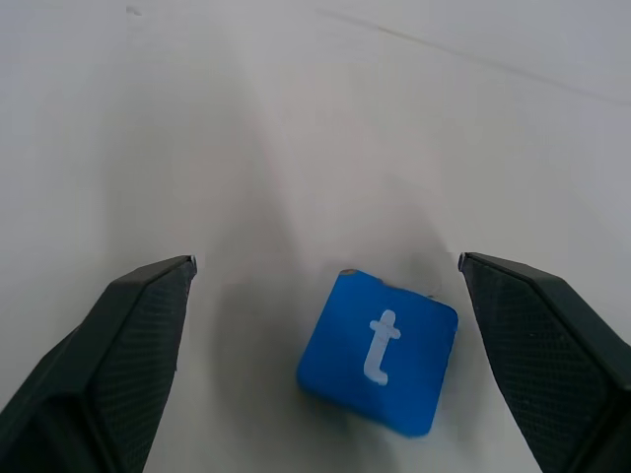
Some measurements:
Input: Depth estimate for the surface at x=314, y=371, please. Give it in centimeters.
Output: 8.9 cm or so.
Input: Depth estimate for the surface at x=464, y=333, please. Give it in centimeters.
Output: 10.9 cm or so.
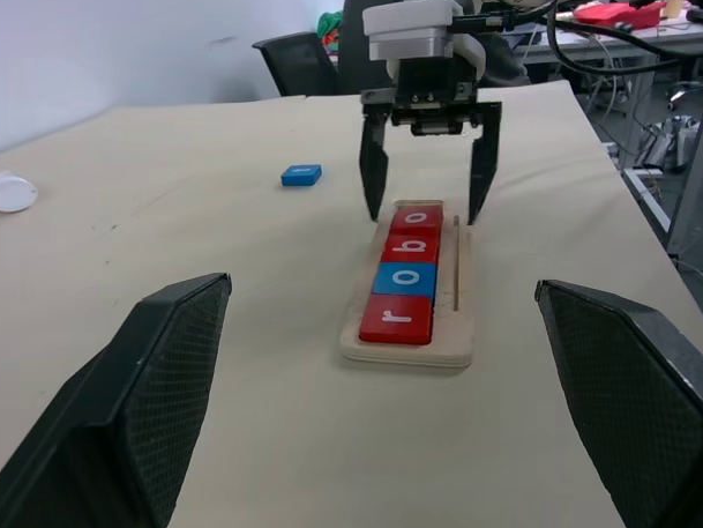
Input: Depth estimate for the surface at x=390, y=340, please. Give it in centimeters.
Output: 22.0 cm or so.
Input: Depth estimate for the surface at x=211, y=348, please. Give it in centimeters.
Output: 9.0 cm or so.
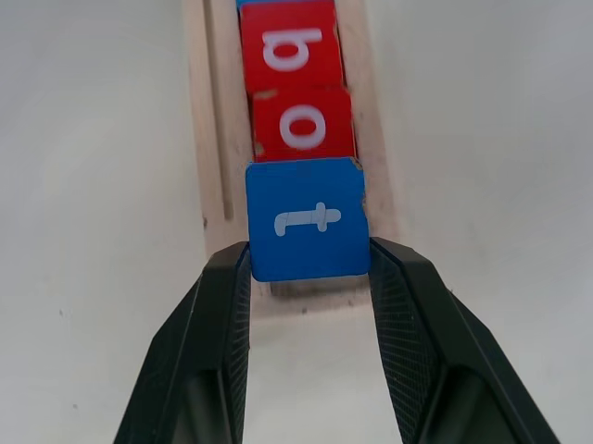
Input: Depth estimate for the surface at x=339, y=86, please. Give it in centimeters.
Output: 11.7 cm or so.
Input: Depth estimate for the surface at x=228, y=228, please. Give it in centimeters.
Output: 11.9 cm or so.
